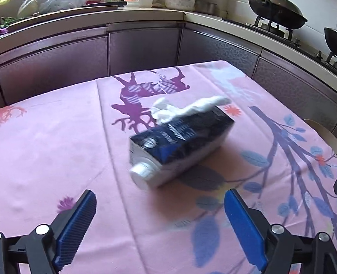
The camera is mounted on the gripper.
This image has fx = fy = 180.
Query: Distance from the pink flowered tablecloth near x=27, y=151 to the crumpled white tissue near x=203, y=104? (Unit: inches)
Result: ~9 inches
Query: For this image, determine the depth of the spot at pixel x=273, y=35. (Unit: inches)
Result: ~24 inches
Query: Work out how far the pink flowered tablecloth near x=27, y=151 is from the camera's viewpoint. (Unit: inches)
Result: ~8 inches
